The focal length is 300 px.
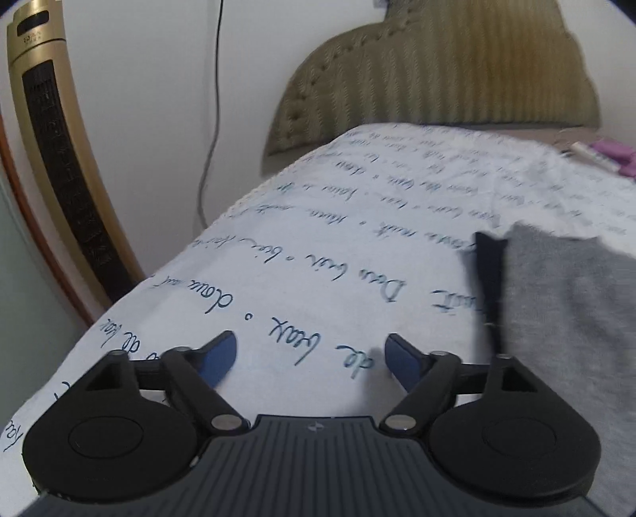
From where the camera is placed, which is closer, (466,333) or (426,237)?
(466,333)

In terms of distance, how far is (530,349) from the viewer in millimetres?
117

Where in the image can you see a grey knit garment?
[569, 318]

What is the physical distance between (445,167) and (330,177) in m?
0.169

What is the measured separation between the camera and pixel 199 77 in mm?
549

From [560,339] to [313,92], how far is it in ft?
2.301

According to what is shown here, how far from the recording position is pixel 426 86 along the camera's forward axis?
2.258 ft

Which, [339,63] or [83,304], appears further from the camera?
[83,304]

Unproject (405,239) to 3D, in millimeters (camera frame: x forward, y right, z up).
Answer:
(239, 77, 23)

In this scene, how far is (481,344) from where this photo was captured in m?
0.149

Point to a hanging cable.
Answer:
(217,113)

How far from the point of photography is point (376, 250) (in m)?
0.231

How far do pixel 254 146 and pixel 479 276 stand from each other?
646 mm

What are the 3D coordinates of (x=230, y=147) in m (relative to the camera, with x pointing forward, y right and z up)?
(0.669, -0.205, 0.295)

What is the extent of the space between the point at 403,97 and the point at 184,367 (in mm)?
835

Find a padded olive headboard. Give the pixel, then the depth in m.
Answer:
[437, 80], 0.684 m

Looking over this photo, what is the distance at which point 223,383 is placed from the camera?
0.490ft

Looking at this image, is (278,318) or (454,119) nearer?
(278,318)

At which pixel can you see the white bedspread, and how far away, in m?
[318,247], 0.241 m

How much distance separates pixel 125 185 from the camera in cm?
61.0

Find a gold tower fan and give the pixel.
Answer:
(60,159)

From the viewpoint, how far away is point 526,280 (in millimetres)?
158
